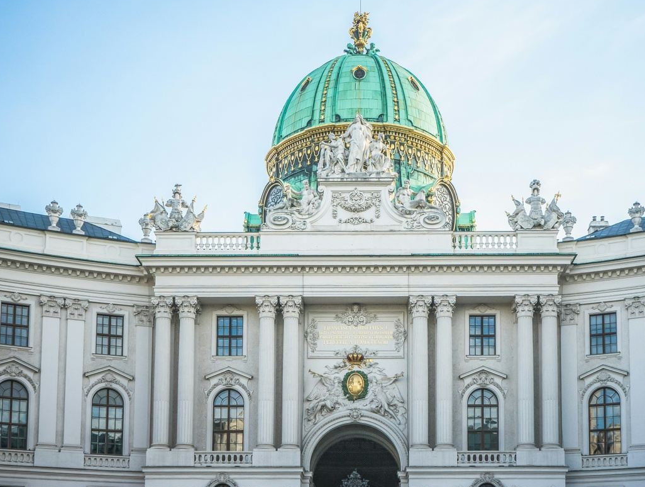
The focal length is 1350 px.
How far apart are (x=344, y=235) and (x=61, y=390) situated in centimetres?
1360

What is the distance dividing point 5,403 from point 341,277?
1486cm

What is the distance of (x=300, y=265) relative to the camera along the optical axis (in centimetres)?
5754

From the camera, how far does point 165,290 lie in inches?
2283

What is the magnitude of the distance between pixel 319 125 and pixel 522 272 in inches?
672

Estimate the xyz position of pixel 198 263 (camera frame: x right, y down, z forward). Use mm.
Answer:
(-5267, 869, 57685)

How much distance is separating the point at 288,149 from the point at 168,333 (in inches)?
674

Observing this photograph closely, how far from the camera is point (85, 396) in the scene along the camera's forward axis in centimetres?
5758

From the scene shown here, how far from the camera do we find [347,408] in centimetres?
5771

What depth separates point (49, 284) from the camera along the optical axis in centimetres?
5796

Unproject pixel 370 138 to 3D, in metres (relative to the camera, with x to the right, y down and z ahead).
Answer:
(2.13, -4.67, 59.63)

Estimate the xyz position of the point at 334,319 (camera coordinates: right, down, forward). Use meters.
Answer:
(0.54, 3.33, 58.87)

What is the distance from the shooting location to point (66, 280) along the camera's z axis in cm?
5835

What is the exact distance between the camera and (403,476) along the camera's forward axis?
2219 inches

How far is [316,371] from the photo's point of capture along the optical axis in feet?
191

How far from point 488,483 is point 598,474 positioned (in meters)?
4.71

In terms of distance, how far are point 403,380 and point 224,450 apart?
820cm

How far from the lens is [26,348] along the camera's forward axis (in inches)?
2241
